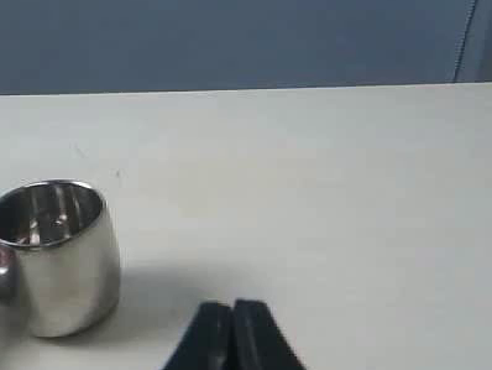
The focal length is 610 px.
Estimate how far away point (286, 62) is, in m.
0.93
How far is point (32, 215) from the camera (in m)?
0.37
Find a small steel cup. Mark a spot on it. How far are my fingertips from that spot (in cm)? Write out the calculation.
Where the fingertips would meet: at (232, 343), depth ≈ 12.0 cm
Small steel cup: at (48, 229), depth ≈ 38.3 cm
Forward = object depth - fingertip depth = 38.3 - 12.0 = 26.3 cm
Right of the fingertips ≈ -11.7 cm
Down from the fingertips ≈ -0.2 cm
Straight-line distance = √(forward² + right² + down²) = √(26.3² + (-11.7)² + (-0.2)²) = 28.8 cm
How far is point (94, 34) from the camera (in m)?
0.89
